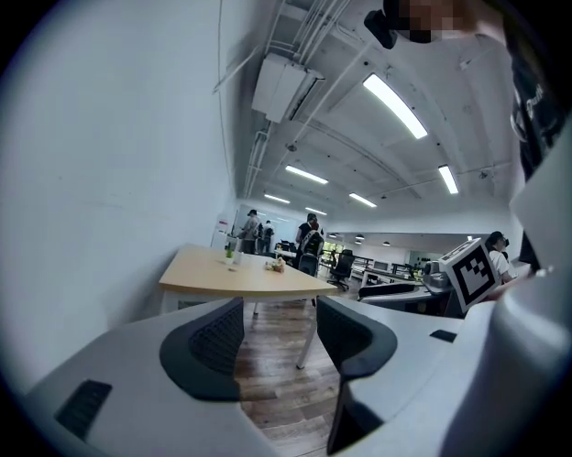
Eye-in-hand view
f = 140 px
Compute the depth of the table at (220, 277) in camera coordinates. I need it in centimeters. 61.2 cm.
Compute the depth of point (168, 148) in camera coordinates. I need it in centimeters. 60.4 cm.
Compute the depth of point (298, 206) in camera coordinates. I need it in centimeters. 577.0 cm.
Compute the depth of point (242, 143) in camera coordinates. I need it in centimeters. 329.3 cm.
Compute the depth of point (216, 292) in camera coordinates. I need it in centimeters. 48.0 cm.
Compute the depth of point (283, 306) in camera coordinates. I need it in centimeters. 202.9 cm.
